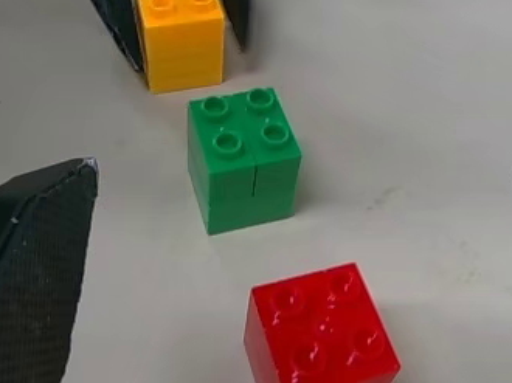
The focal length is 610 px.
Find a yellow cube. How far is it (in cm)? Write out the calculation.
Position in the image: (180, 10)
Endpoints: (140, 33), (224, 23)
Apparent span = sqrt((224 - 140)**2 + (33 - 23)**2) = 85 px
Real span ~ 3.2 cm
Distance = focal length * real span / apparent span = 610 * 3.2 / 85 = 23.0 cm
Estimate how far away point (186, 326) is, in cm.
18.3
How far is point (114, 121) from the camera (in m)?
0.235
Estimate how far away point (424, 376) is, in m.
0.180
